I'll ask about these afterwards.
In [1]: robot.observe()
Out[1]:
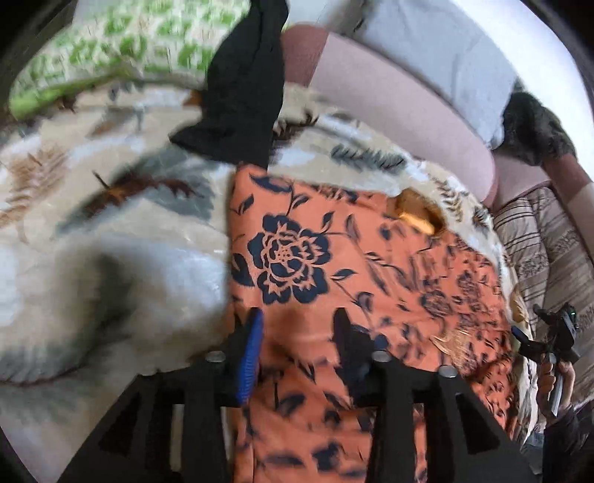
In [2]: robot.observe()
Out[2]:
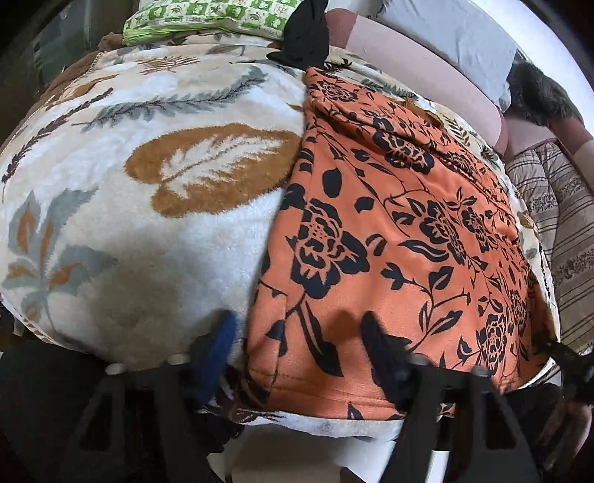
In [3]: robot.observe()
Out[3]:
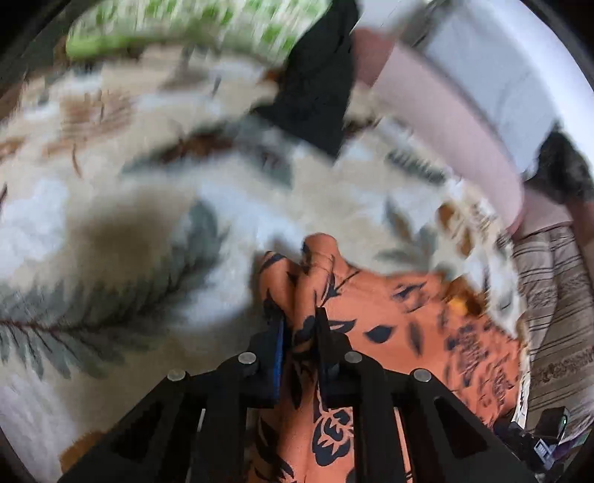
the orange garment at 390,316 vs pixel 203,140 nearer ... the orange garment at 390,316
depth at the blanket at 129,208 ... 112 millimetres
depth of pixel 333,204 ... 217 millimetres
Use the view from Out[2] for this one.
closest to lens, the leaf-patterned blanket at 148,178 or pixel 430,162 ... the leaf-patterned blanket at 148,178
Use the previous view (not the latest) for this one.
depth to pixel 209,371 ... 72 millimetres
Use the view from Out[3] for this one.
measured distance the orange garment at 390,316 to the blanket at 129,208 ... 187 millimetres
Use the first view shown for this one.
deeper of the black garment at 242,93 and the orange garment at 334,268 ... the black garment
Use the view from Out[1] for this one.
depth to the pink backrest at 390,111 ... 389 millimetres
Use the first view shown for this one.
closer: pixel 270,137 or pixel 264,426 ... pixel 264,426
